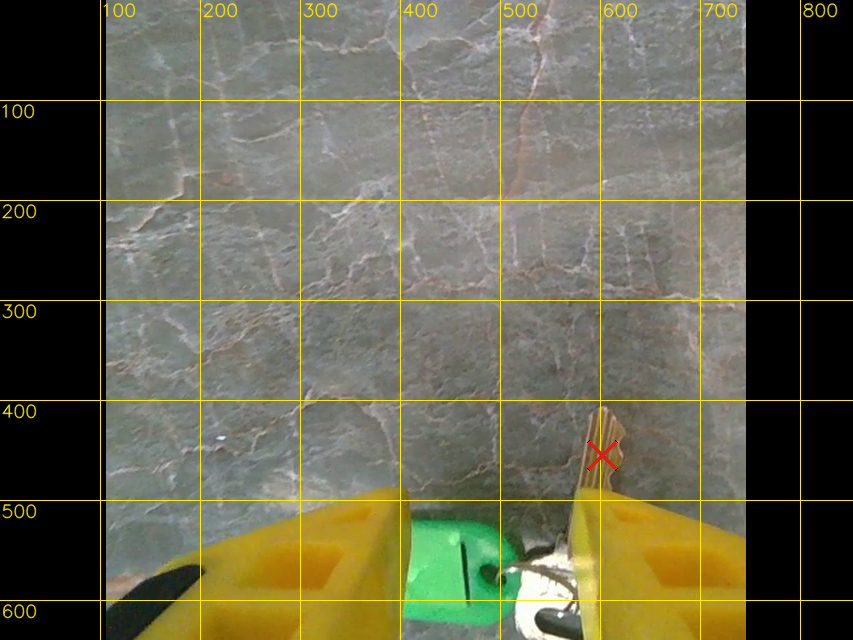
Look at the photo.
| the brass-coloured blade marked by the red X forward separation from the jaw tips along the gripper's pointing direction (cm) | 1.5 |
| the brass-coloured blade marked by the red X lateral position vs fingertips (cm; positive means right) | 2.2 |
